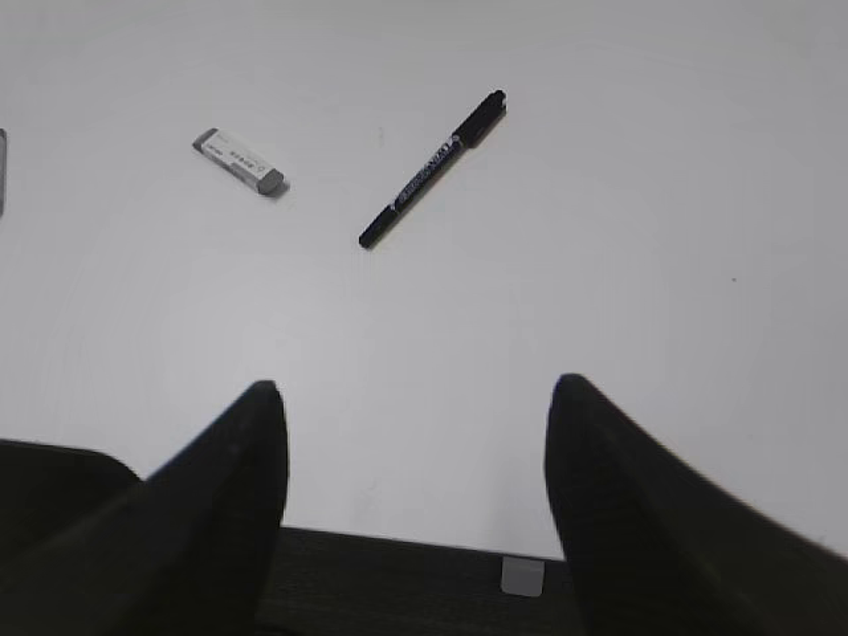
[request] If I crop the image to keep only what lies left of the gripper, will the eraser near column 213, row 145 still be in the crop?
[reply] yes
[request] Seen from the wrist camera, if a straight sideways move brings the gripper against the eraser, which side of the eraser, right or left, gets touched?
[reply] right
